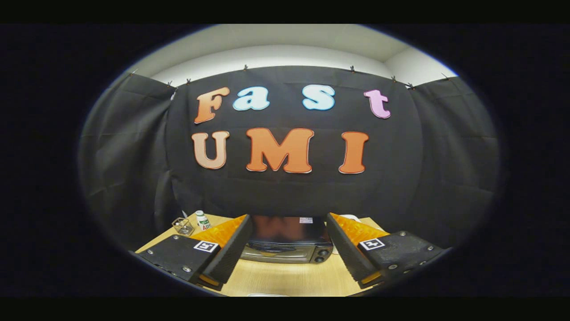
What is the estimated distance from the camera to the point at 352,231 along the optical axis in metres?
0.103

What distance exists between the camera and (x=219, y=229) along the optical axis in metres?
0.107

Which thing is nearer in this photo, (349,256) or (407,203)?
(349,256)

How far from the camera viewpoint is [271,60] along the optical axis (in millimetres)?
751

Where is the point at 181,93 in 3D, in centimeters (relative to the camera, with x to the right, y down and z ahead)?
(-88.7, -68.6, 78.5)

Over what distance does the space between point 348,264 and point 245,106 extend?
3.119ft

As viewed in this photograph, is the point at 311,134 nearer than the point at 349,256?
No

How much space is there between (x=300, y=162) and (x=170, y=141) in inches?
41.40

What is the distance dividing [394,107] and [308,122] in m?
0.634

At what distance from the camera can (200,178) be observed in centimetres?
92.5

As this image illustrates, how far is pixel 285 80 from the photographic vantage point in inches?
30.01

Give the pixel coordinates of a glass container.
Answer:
[182, 226]

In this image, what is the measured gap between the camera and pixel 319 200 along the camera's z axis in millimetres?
863

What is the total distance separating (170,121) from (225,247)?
50.23 inches

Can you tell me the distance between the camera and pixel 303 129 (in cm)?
80.2

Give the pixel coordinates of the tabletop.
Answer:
[289,278]

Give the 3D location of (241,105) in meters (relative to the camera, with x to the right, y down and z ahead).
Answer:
(-0.301, -0.438, 0.811)

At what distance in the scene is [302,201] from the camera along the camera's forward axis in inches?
34.46
